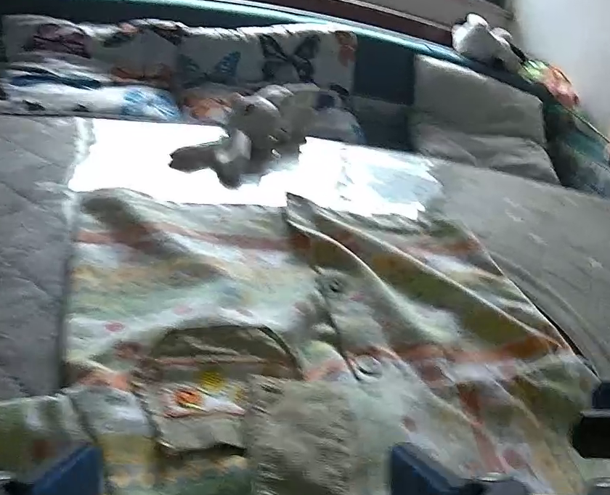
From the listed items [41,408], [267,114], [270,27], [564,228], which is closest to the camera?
[41,408]

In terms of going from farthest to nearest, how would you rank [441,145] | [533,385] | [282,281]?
[441,145]
[282,281]
[533,385]

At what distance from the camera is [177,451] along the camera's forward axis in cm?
19.3

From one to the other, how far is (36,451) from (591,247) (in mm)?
587

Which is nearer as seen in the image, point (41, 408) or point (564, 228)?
point (41, 408)

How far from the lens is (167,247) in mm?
313

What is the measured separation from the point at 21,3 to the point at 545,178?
1.943 meters

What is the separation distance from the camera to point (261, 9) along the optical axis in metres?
1.840

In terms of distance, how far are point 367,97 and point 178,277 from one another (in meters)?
1.766

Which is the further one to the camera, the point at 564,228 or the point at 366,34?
the point at 366,34

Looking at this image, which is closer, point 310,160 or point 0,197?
point 0,197

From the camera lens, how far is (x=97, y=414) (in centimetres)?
19.2

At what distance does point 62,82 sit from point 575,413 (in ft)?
5.091

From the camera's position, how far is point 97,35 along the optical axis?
1.516m

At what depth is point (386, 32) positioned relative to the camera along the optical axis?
2097mm

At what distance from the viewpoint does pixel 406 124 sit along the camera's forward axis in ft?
6.511

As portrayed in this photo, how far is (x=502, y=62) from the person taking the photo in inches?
82.11

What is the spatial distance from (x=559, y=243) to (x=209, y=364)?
1.449ft

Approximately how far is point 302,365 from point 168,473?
0.332 ft

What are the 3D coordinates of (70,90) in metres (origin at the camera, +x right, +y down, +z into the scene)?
(-0.658, -0.470, 1.401)

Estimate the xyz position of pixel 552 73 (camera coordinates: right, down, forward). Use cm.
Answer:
(116.4, -83.5, 224.4)

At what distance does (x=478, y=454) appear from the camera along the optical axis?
0.234m

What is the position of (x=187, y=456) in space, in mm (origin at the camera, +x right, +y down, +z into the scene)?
(-45, 81, 194)
